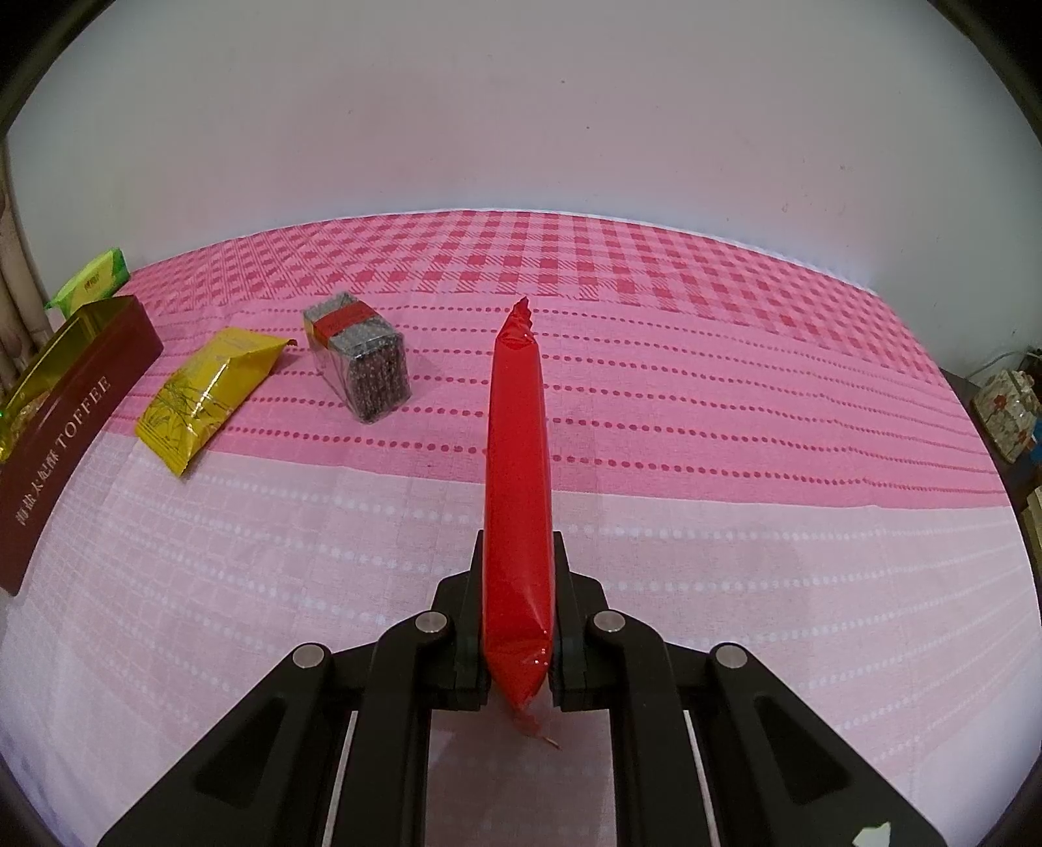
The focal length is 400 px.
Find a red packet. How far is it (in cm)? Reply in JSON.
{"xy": [518, 470], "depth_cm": 8.8}
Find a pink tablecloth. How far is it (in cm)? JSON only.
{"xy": [717, 404], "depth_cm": 17.7}
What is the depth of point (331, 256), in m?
0.281
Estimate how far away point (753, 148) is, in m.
0.252
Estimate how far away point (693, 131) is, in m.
0.255
